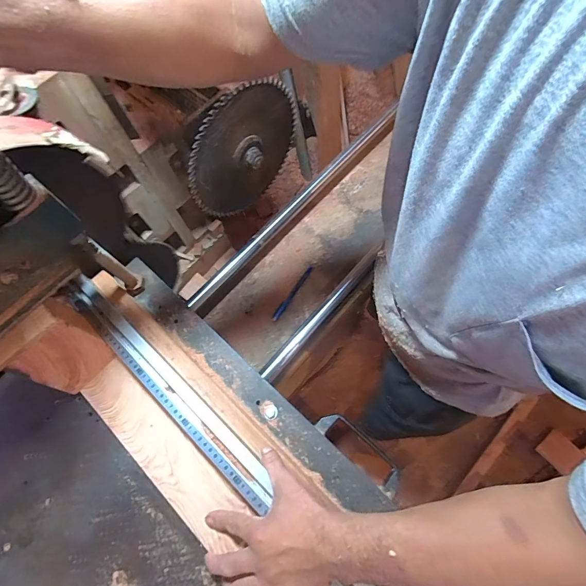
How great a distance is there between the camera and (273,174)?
85.4cm

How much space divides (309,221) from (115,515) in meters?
0.613

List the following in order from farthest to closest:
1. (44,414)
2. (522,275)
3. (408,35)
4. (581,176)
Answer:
1. (44,414)
2. (408,35)
3. (522,275)
4. (581,176)

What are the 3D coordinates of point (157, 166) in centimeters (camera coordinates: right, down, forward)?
(-27.0, -25.2, 68.9)

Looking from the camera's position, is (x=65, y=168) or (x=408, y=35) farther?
(x=65, y=168)

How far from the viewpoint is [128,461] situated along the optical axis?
0.486 m

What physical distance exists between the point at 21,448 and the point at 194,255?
0.551 meters

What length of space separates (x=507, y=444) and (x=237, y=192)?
3.926 feet

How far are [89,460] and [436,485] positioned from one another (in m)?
1.122

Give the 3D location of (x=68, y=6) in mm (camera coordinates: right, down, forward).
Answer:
(-160, -205, 247)

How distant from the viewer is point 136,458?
478 millimetres

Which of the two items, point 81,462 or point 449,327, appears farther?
point 81,462

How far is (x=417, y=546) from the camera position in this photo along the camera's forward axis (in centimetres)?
31.7

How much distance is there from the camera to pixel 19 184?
0.340 meters

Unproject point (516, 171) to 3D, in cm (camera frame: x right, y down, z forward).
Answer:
(13.9, -7.6, 21.5)

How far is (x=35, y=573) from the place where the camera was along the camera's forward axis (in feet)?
1.454

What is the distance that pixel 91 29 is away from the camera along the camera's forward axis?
0.261 metres

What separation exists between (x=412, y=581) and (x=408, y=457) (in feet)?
3.220

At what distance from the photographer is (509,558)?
27.7 cm

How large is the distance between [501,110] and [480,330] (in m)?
0.189

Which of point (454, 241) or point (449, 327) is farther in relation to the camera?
point (449, 327)

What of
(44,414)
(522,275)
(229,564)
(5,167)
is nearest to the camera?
(522,275)

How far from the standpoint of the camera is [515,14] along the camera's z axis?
193 mm
